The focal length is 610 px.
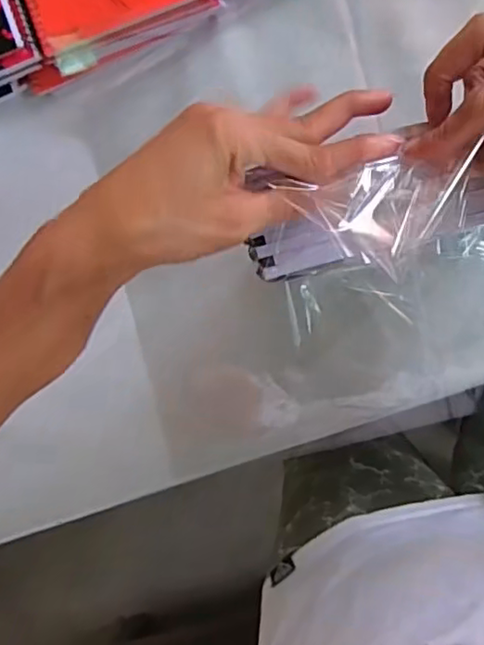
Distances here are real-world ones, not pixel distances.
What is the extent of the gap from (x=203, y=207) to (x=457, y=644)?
287mm

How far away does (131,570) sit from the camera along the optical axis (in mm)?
1540

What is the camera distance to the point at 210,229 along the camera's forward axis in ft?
0.861

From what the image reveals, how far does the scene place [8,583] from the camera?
4.945ft

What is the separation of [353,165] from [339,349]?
0.810ft

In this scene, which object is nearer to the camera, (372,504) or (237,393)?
(237,393)

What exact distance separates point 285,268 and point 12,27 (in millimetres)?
344

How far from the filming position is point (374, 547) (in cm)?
50.3

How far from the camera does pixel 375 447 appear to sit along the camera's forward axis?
66.3cm

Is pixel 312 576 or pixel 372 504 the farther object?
pixel 372 504

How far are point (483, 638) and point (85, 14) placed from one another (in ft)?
1.660

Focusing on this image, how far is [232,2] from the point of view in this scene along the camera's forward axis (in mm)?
469

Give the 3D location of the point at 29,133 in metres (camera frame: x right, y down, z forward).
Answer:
(-0.176, -0.164, 0.529)

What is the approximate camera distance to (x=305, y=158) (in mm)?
268

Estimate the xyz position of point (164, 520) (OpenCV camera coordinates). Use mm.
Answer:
(-160, 435, 1522)

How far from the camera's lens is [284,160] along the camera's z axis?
0.268m

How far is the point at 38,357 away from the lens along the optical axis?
0.935 feet

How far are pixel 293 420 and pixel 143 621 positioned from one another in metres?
1.241

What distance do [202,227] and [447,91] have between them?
0.129m

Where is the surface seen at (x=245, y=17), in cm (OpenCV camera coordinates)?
(0.4, -25.2, 47.4)
